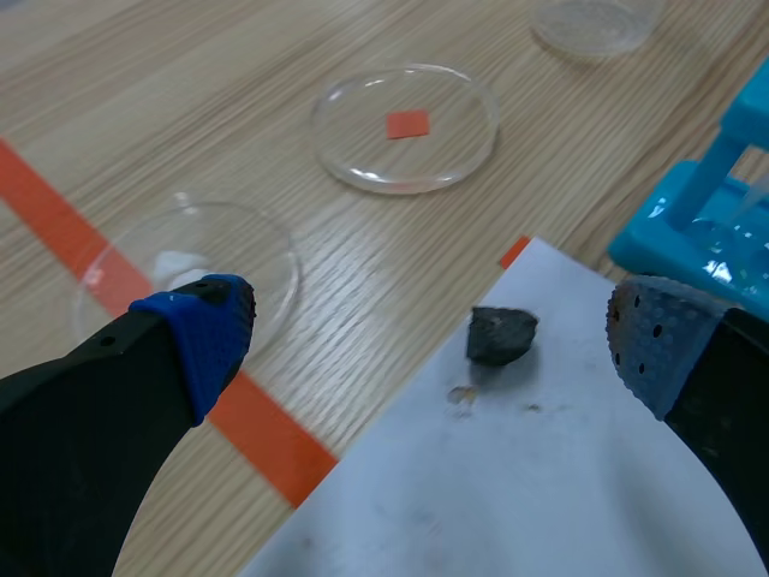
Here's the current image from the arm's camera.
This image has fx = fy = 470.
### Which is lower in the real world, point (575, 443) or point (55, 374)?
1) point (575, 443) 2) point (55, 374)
1)

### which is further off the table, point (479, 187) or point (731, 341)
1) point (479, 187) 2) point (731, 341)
2)

